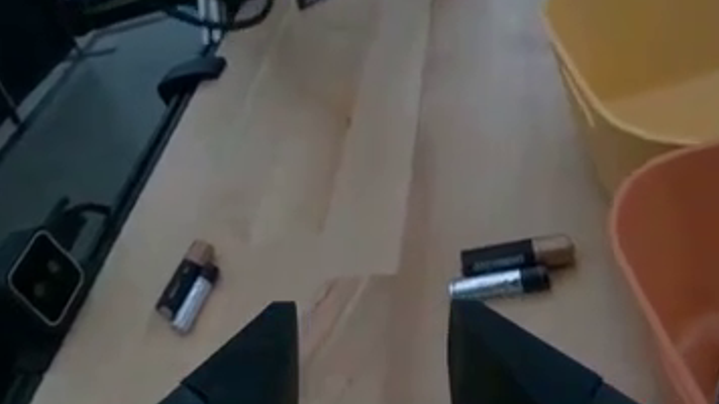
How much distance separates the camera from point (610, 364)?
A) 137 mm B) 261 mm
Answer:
B
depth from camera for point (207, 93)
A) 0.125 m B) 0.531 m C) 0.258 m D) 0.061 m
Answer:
B
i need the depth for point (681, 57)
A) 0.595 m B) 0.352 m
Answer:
B
